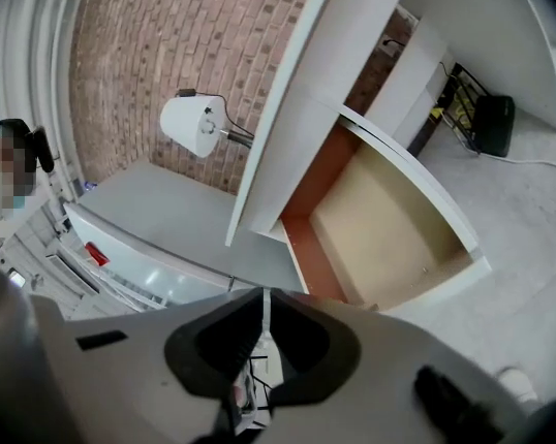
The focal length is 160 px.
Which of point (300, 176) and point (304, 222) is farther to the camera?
point (304, 222)

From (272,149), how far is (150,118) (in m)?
1.008

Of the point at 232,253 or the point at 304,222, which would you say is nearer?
the point at 304,222

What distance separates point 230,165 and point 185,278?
0.656 m

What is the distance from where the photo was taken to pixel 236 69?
52.9 cm

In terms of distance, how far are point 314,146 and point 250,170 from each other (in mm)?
110

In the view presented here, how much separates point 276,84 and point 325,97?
88 mm

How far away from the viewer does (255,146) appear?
0.182 metres

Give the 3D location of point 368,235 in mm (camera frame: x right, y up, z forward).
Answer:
(192, -31, 313)

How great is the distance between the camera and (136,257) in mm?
472

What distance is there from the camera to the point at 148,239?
50.1 cm

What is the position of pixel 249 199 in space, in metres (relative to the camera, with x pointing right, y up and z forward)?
(-0.060, 0.047, 0.326)

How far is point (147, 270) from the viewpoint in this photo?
528 millimetres

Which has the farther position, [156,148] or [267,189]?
[156,148]

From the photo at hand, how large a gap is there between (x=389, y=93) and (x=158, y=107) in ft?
3.768

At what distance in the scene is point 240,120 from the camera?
694mm

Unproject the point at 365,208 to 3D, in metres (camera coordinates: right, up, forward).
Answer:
(0.190, 0.029, 0.320)

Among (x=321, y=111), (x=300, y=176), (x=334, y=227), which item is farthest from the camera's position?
(x=334, y=227)

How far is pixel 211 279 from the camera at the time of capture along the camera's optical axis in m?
0.524

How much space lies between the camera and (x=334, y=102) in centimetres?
18.0

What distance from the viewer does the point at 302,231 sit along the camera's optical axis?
43.7 centimetres

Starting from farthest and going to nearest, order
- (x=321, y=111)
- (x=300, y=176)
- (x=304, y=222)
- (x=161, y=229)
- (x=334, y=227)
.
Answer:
(x=161, y=229), (x=304, y=222), (x=334, y=227), (x=300, y=176), (x=321, y=111)

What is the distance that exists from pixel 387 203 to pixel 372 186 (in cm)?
5.0
